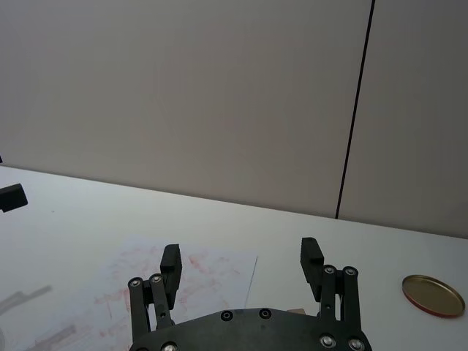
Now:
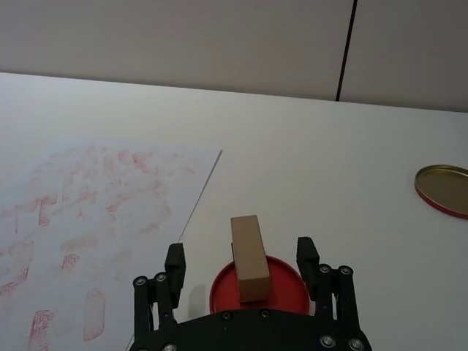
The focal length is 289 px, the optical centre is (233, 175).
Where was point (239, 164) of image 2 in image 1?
[272, 268]
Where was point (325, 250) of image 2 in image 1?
hidden
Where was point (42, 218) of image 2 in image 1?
[128, 306]
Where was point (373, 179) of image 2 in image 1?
[372, 284]
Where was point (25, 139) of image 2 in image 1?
[97, 237]
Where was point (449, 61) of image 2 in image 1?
[414, 197]
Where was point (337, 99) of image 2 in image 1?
[336, 216]
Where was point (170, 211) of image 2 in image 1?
[227, 304]
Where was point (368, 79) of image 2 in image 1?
[359, 205]
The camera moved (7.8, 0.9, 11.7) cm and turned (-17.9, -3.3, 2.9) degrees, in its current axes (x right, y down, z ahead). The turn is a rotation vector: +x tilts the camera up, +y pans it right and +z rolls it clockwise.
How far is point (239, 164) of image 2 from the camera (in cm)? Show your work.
Match in image 1: (272, 268)
Lens distortion: small
With the camera's turn undone = (272, 268) rotated by (17.9, 3.3, -2.9) degrees = (289, 173)
Parallax in x = 289 − 239 = 50 px
Pixels from centre = 289 − 233 = 56 px
Depth = (focal length × move right − pixels from centre × move ahead) / parallax = (289 × 7.8 − 56 × 11.7) / 50 = (2254.2 − 655.2) / 50 = 1599 / 50 = 32.0 cm
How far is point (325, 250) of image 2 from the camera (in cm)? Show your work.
Match in image 1: hidden, so can't triangulate
Estimated depth ≈ 23.0 cm
